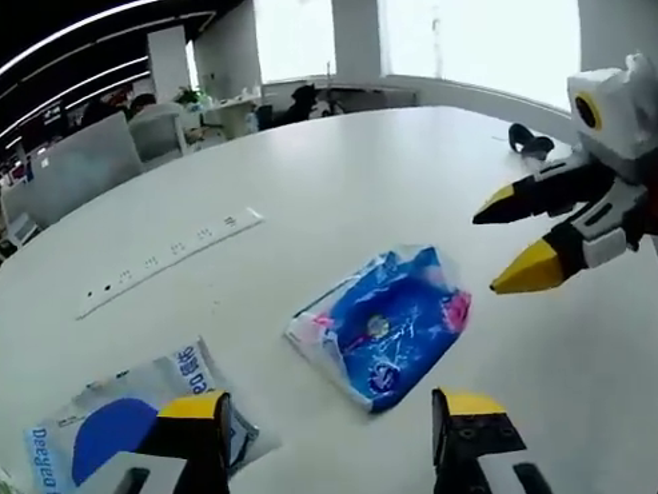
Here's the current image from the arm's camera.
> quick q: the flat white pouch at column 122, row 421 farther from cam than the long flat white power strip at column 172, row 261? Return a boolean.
False
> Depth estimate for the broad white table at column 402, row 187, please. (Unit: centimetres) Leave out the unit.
44.8
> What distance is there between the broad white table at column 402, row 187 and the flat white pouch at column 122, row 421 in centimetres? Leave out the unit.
47.0
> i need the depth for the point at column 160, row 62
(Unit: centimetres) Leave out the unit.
355.9
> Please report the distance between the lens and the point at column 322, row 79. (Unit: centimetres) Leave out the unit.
281.9
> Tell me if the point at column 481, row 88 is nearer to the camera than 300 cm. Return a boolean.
True
